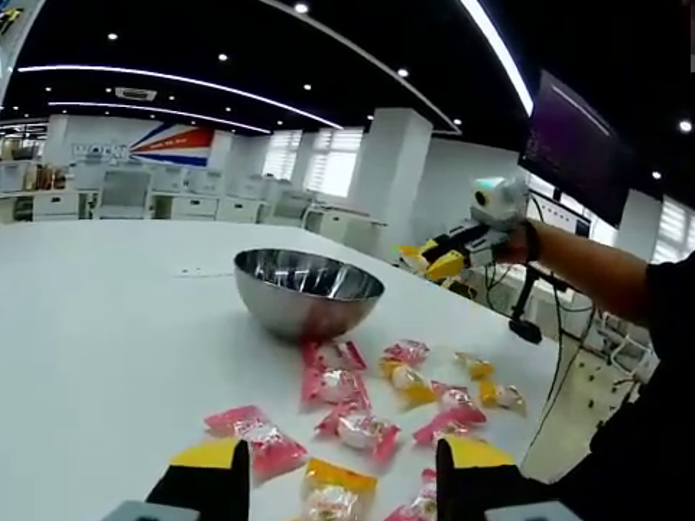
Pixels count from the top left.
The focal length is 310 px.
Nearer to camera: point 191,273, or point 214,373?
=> Point 214,373.
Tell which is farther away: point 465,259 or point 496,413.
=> Point 465,259, it's more distant.
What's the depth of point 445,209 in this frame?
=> Depth: 503.7 cm.
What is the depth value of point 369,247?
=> About 406.4 cm.
